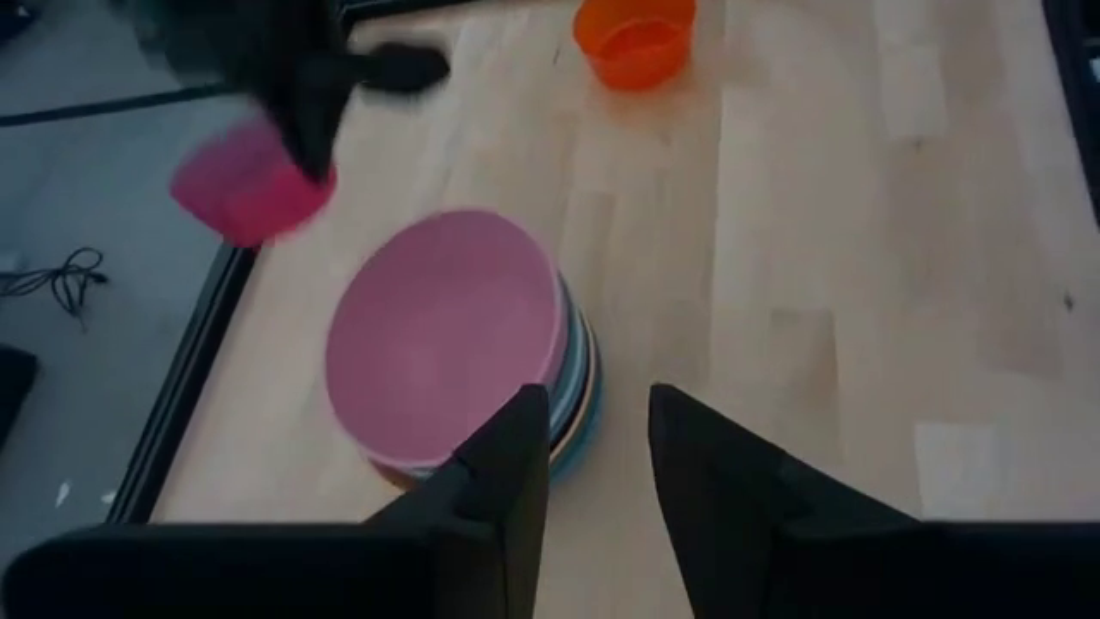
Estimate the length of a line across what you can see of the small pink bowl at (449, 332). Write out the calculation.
Physical span ~ 14.4 cm
Edges: (335, 409), (545, 256)
Span in pixels = sqrt((545 - 335)**2 + (409 - 256)**2) = 260 px
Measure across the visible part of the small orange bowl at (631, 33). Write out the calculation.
Physical span ~ 10.7 cm
Edges: (580, 45), (690, 45)
Span in pixels = 690 - 580 = 110 px
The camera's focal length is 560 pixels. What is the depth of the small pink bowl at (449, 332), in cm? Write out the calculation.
Depth = focal length * physical span / span in pixels = 560 * 14.4 / 260 = 31.0 cm
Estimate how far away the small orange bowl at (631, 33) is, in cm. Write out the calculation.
Depth = focal length * physical span / span in pixels = 560 * 10.7 / 110 = 54.5 cm
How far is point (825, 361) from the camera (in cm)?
38.5
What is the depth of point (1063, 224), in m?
0.381
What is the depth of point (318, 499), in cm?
45.1
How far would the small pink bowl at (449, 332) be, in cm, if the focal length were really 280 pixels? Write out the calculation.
Depth = focal length * physical span / span in pixels = 280 * 14.4 / 260 = 15.5 cm
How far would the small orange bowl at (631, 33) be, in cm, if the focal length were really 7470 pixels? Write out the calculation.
Depth = focal length * physical span / span in pixels = 7470 * 10.7 / 110 = 726.6 cm
